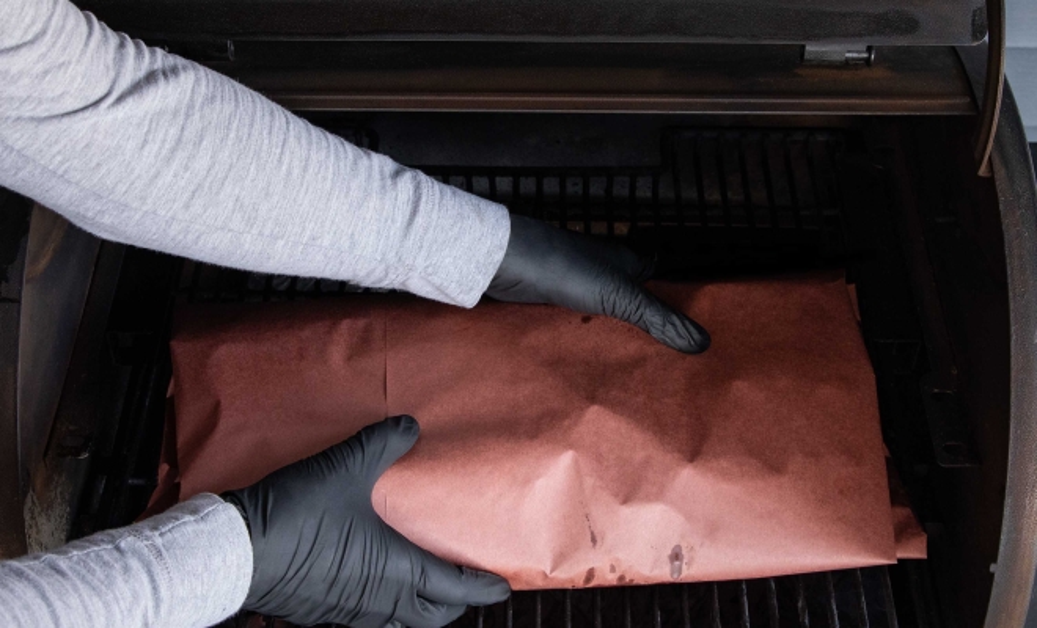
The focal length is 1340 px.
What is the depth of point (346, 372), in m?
0.964
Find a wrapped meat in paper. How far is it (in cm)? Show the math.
Pixel: (563, 426)
Endpoints: (179, 394), (883, 457)
Size in pixels = sqrt((883 - 179)**2 + (457 - 394)**2) = 707 px
Actual size ~ 49.7 cm
Depth = focal length * actual size / size in pixels = 1340 * 49.7 / 707 = 94.2 cm
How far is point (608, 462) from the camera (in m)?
0.933
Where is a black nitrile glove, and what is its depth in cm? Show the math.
Pixel: (588, 281)
Endpoints: (508, 247), (707, 333)
Size in pixels = sqrt((707 - 508)**2 + (333 - 247)**2) = 217 px
Actual size ~ 15.5 cm
Depth = focal length * actual size / size in pixels = 1340 * 15.5 / 217 = 95.7 cm
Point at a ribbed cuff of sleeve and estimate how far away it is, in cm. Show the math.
Pixel: (456, 245)
Endpoints: (440, 300), (472, 195)
Size in pixels = sqrt((472 - 440)**2 + (300 - 195)**2) = 110 px
Actual size ~ 7.3 cm
Depth = focal length * actual size / size in pixels = 1340 * 7.3 / 110 = 88.9 cm
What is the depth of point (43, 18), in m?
0.722
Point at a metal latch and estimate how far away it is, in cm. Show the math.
Pixel: (838, 55)
Endpoints: (802, 55), (874, 55)
Size in pixels = 874 - 802 = 72 px
Actual size ~ 4.6 cm
Depth = focal length * actual size / size in pixels = 1340 * 4.6 / 72 = 85.6 cm
